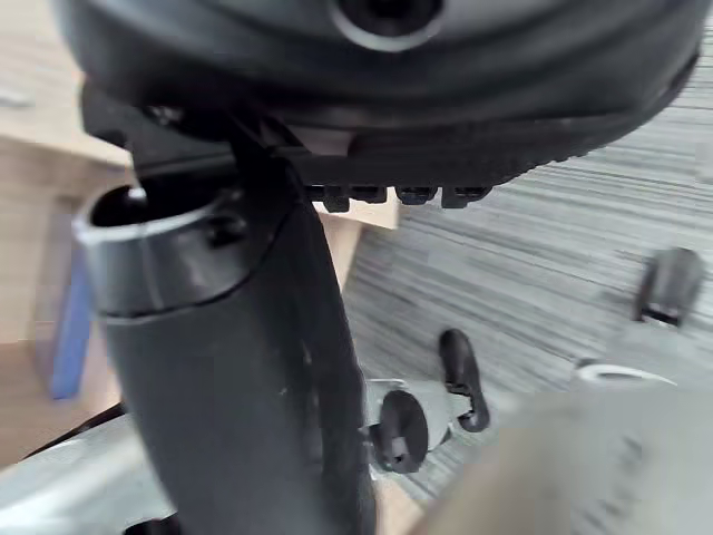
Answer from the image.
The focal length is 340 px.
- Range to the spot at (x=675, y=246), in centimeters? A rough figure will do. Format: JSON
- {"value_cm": 49}
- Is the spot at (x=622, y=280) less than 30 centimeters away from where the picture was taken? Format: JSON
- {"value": false}
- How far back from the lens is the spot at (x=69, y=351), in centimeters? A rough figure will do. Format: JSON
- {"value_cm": 58}
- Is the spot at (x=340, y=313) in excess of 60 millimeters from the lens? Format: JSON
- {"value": true}
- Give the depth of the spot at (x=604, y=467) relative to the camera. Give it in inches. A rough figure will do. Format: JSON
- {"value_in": 6}
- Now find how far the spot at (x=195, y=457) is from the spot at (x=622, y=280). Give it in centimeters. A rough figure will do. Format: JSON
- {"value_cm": 63}
